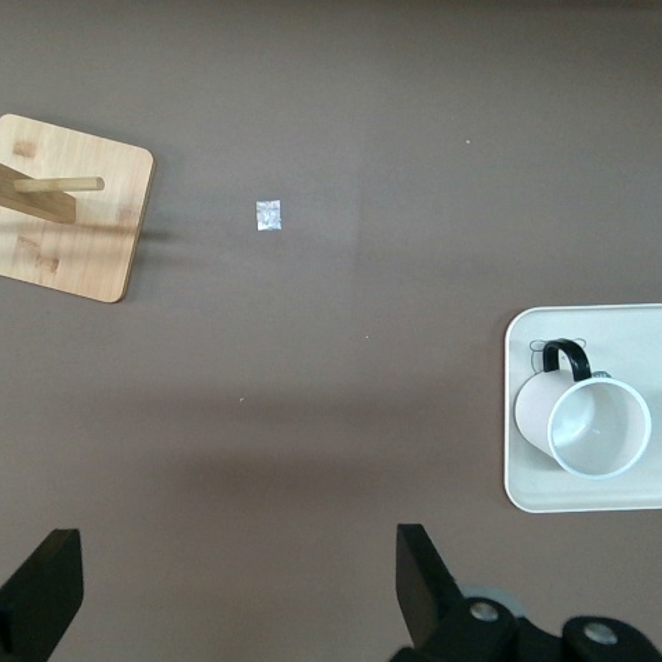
Before approaching the small white scrap at (266, 210), how far must I move horizontally and vertically to be lined up? In millimeters, please. Digits only. Positive means right and down. -> (+0, -157)
How far must I push the gripper forward so the fingertips line up with the small white scrap at (266, 210)? In millimeters, please. Digits only. -> 399
